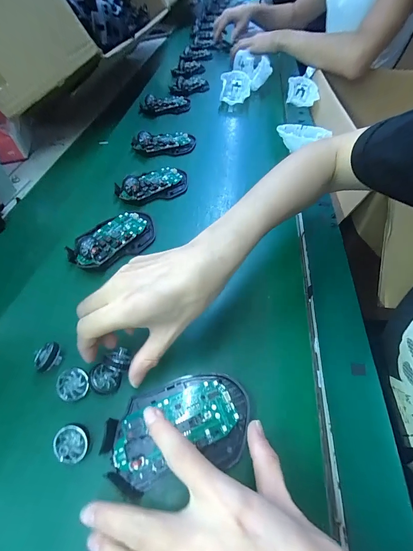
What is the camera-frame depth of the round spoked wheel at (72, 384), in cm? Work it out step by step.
Opposite edges: (73, 367), (73, 402)
True size across the line of sight: about 3.0 cm
Apparent size = 402 - 367 = 35 px
Focal length: about 270 px
Depth = focal length * true size / apparent size = 270 * 3.0 / 35 = 23.1 cm
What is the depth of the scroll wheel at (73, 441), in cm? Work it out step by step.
Opposite edges: (71, 424), (71, 464)
True size across the line of sight: about 3.1 cm
Apparent size = 464 - 424 = 40 px
Depth = focal length * true size / apparent size = 270 * 3.1 / 40 = 20.9 cm
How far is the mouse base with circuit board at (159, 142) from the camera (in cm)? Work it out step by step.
Opposite edges: (130, 143), (195, 144)
True size across the line of sight: about 12.0 cm
Apparent size = sqrt((195 - 130)^2 + (144 - 143)^2) = 65 px
Depth = focal length * true size / apparent size = 270 * 12.0 / 65 = 49.8 cm
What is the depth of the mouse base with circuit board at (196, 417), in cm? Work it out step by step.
Opposite edges: (110, 451), (249, 408)
True size across the line of sight: about 11.8 cm
Apparent size = sqrt((249 - 110)^2 + (451 - 408)^2) = 145 px
Depth = focal length * true size / apparent size = 270 * 11.8 / 145 = 22.0 cm
